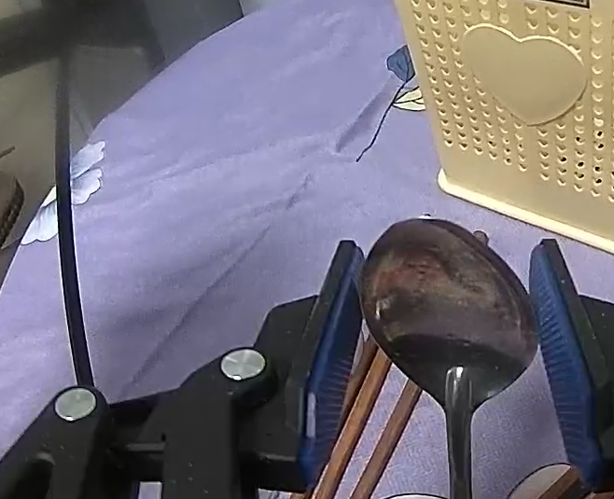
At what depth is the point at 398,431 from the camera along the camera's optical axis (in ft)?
0.783

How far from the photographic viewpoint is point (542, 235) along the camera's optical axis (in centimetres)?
27.7

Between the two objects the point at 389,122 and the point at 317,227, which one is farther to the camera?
the point at 389,122

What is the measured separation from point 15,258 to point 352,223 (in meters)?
0.263

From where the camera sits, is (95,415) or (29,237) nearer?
(95,415)

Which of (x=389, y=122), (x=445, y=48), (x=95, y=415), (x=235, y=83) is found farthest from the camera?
(x=235, y=83)

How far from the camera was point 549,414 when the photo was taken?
0.724 feet

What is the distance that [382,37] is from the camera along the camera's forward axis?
1.440ft

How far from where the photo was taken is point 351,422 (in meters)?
0.245

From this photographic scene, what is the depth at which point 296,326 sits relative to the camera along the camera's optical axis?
0.326 feet

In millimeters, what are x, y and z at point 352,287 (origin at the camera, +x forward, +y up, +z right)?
(113, -8, 9)

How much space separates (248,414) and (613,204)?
217 millimetres

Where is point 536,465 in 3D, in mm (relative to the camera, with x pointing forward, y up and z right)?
(209, -92, 85)

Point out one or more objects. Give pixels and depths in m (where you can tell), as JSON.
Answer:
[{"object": "chopsticks", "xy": [351, 438]}, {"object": "cream holder", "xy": [545, 76], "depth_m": 0.205}]

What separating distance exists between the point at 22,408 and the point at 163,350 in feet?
0.344

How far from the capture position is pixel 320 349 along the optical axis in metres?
0.092

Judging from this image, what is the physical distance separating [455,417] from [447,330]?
19 millimetres

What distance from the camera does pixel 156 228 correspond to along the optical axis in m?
0.373
